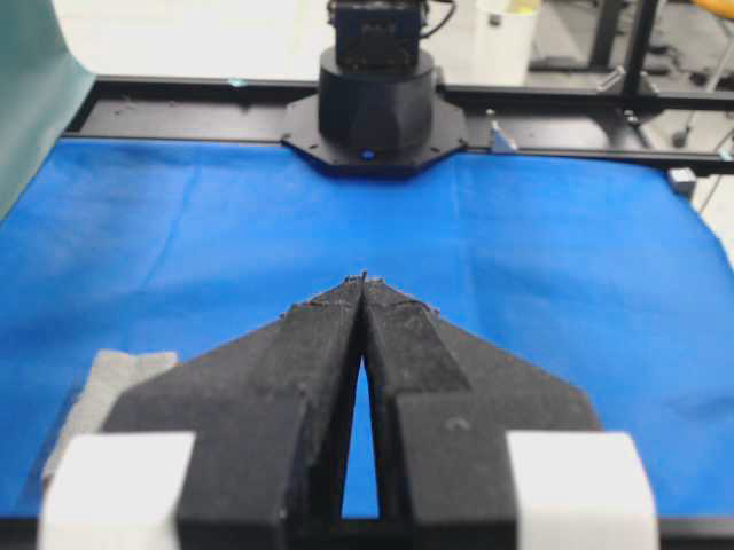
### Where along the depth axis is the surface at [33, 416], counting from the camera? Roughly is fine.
The surface at [33, 416] sits 0.47 meters from the camera.

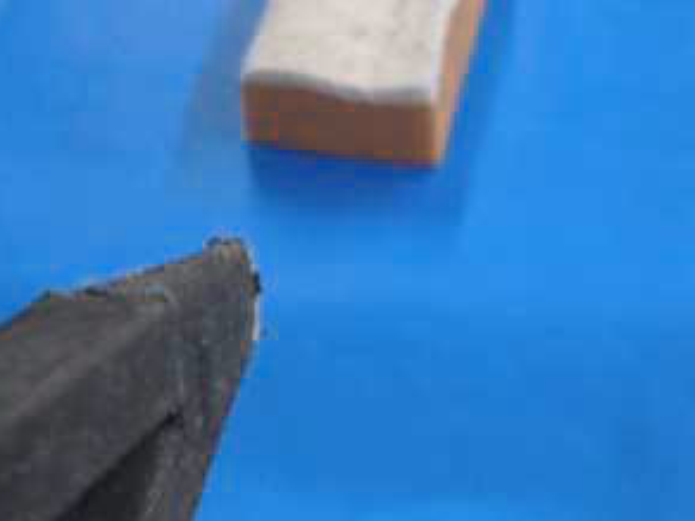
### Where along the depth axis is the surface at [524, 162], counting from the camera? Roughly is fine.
The surface at [524, 162] sits 0.42 meters from the camera.

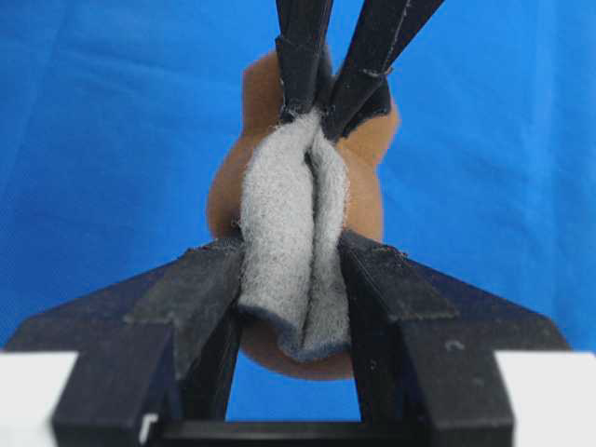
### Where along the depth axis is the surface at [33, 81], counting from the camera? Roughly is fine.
The surface at [33, 81] sits 0.30 meters from the camera.

